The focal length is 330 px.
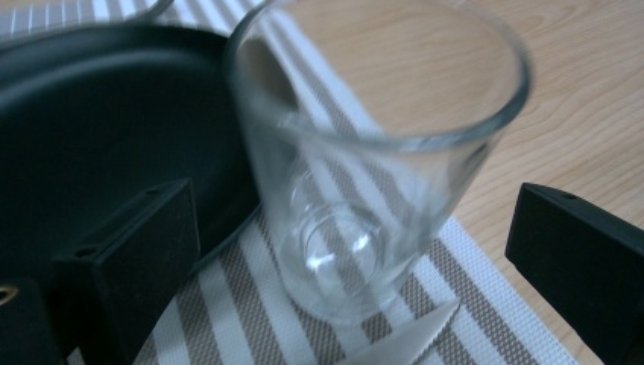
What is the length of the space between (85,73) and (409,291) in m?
0.242

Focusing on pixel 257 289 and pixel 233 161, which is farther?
pixel 233 161

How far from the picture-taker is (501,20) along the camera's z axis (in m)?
0.297

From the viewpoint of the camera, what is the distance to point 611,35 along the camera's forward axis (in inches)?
11.29

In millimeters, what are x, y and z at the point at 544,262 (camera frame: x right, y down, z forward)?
(54, 19, 78)

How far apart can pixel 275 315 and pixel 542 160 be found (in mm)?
179

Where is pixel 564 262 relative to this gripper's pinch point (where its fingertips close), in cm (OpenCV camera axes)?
(4.4, 1.1, -3.9)

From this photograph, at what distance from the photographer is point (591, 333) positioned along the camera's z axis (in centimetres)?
6.8

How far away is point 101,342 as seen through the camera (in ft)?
0.193

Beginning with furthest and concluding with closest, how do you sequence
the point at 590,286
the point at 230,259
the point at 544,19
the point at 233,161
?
1. the point at 544,19
2. the point at 233,161
3. the point at 230,259
4. the point at 590,286

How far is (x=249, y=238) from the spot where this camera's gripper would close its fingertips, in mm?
70

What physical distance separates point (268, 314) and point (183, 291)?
0.040 metres

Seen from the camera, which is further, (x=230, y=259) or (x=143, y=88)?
(x=143, y=88)

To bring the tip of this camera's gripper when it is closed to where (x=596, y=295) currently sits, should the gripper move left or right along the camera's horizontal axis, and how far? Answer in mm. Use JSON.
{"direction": "right", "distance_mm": 46}

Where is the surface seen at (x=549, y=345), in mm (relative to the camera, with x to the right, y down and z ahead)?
(95, 68, 136)

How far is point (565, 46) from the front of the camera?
27.5 centimetres

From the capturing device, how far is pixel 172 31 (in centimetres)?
22.7

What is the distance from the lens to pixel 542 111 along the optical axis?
0.736 feet

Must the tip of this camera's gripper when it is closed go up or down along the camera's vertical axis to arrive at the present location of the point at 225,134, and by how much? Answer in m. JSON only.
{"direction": "up", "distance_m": 0.034}

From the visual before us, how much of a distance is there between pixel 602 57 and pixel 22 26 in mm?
484

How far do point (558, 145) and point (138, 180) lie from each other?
25.0cm

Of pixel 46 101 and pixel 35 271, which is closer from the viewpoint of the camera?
pixel 35 271

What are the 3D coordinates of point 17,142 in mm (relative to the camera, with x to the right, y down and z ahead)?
(-175, -23, 188)

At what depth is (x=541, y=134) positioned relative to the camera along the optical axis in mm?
211

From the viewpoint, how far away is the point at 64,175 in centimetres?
17.7

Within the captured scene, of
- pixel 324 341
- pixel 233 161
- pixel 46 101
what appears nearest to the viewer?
pixel 324 341

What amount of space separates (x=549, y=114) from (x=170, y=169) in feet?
0.805
